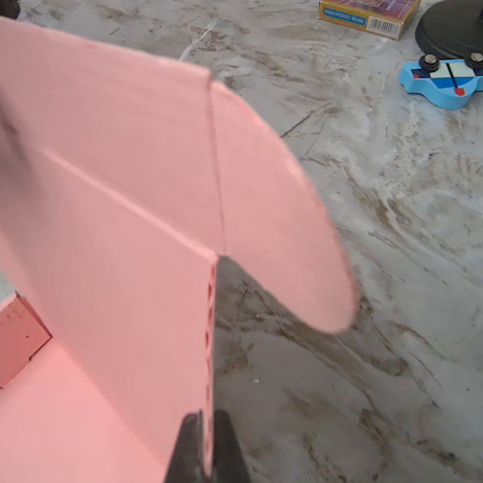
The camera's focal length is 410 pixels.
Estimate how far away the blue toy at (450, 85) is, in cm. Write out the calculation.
Physical span: about 4.3 cm
Edge pixels: (449, 59), (451, 109)
Apparent span = sqrt((451 - 449)^2 + (109 - 59)^2) = 50 px
Depth = focal length * physical span / apparent span = 410 * 4.3 / 50 = 35.3 cm
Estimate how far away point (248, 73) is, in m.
0.402
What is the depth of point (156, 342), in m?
0.127
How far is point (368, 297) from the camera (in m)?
0.255
